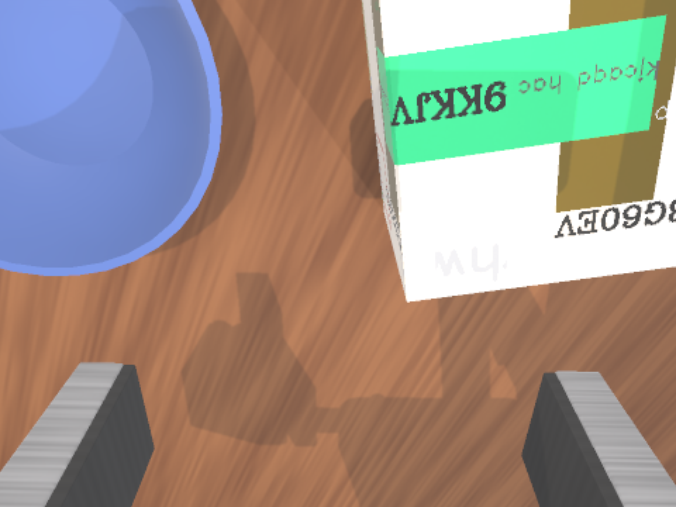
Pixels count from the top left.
Compare the bowl at (49, 127) with the spot at (434, 452): which one is closer to the camera?
The bowl at (49, 127).

Compare the spot at (51, 173) with the spot at (533, 23): which one is closer to the camera?
The spot at (533, 23).

Compare the spot at (556, 152) with the spot at (330, 371): which one is closer to the camera?
The spot at (556, 152).

Give an estimate of the distance between the spot at (51, 173) and the bowl at (49, 127). In inches, please.
0.6in.

Please tell me the depth of the spot at (580, 128) as seen from the camera. In inches, please.
4.5in.

